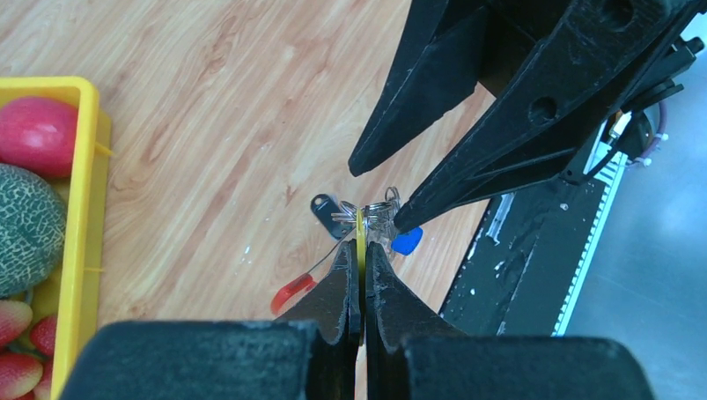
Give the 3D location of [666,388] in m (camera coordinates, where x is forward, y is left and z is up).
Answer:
(0.392, -0.337, -0.203)

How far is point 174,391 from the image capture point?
0.03 meters

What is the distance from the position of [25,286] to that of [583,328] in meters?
0.54

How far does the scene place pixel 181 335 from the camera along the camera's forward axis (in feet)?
0.11

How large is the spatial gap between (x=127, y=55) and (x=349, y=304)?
1.614 feet

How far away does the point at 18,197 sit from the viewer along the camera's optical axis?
1.043 feet

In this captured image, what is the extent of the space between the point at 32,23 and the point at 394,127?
1.713 ft

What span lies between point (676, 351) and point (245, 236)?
0.49 metres

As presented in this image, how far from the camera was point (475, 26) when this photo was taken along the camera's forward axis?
14.9 cm

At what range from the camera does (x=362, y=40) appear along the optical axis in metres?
0.48

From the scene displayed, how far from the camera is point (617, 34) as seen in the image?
0.09m

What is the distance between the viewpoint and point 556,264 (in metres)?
0.42

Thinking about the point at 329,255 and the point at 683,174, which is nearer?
the point at 329,255

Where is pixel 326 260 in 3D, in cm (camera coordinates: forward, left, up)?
(41.0, 2.9, -6.5)

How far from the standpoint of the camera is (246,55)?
463 mm

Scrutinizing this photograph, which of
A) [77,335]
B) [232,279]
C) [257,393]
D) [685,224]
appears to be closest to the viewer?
[257,393]

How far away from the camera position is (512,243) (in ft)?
1.39

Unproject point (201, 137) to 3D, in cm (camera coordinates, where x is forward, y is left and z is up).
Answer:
(43.6, 17.2, 7.0)

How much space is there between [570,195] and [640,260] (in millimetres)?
109

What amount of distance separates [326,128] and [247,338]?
0.42m

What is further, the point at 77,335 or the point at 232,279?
the point at 232,279

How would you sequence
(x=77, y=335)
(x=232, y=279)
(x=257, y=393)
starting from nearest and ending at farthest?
1. (x=257, y=393)
2. (x=77, y=335)
3. (x=232, y=279)

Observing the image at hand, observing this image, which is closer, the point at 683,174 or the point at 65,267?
the point at 65,267
